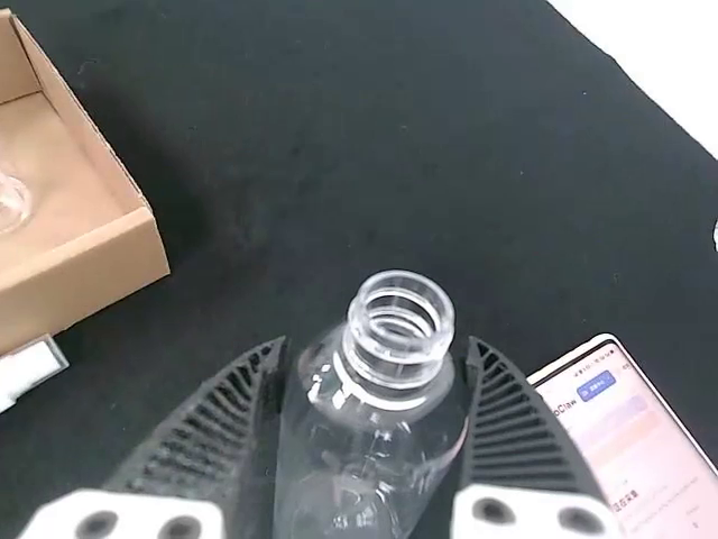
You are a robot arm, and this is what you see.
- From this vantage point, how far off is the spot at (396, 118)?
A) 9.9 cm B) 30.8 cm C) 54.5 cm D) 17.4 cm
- B
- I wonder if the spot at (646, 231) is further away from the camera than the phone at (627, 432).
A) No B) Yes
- B
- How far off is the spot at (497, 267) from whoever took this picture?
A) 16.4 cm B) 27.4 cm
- B
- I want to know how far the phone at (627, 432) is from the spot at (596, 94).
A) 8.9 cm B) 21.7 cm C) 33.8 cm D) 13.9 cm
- B
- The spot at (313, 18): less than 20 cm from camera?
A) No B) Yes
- A
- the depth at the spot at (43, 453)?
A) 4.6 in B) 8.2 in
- B
